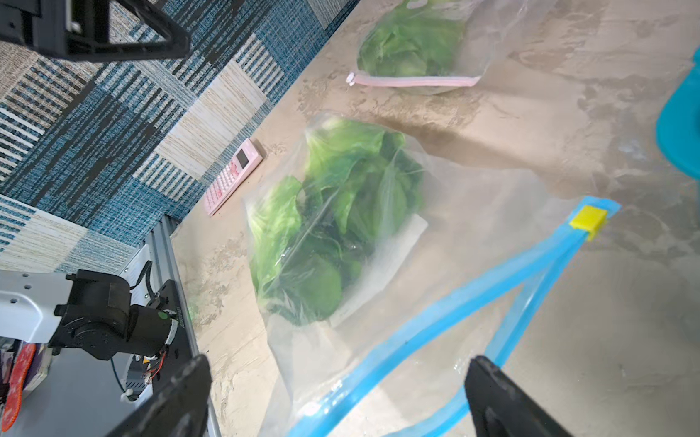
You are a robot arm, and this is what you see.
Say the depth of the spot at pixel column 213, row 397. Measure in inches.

Approximately 13.7 in.

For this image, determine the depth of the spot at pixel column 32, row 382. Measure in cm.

Approximately 58.8 cm.

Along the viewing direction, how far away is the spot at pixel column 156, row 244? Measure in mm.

Approximately 615 mm.

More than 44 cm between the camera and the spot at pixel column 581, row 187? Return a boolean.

False

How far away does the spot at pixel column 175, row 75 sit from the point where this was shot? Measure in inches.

Approximately 21.9 in.

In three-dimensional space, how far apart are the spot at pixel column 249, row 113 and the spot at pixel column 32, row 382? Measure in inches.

Approximately 28.8 in.

